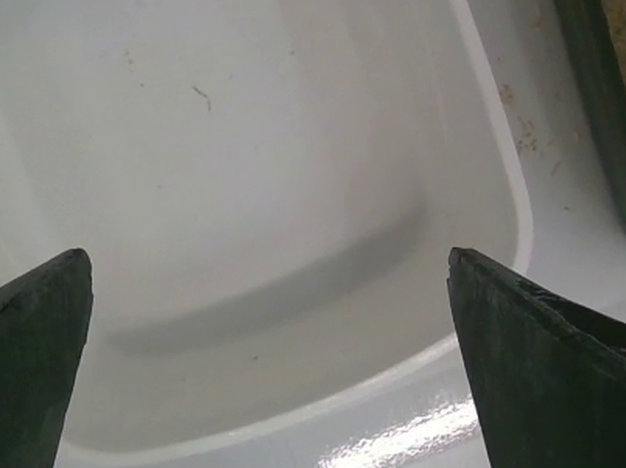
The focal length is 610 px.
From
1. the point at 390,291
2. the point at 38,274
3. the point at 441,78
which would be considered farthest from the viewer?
the point at 390,291

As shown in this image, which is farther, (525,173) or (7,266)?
(525,173)

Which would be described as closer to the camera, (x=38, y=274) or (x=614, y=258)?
(x=38, y=274)

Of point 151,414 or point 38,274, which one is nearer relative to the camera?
point 38,274

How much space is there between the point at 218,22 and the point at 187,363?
8.14 inches

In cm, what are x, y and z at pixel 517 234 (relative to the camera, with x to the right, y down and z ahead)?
(10.0, 0.0, 30.3)

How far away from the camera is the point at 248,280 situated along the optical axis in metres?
0.369

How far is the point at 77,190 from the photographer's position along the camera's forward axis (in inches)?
13.94

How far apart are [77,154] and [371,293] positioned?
196 millimetres

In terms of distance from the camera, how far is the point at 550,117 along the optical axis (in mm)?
381

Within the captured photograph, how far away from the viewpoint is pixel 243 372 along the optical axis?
0.372 metres

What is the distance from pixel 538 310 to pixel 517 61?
1.016ft

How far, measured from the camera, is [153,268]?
0.363m

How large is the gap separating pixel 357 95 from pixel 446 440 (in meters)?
0.221

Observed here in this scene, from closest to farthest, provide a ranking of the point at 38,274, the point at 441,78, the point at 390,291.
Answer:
the point at 38,274 → the point at 441,78 → the point at 390,291

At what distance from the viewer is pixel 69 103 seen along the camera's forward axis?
350mm

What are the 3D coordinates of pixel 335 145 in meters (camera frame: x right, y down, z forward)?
(0.013, -0.054, 0.366)

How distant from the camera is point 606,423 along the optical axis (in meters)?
0.083

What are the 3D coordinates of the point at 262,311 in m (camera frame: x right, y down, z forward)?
(-0.031, 0.047, 0.371)

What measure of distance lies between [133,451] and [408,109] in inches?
9.61

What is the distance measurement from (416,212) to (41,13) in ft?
0.841

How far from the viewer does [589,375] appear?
0.282 ft

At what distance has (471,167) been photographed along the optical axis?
367 millimetres
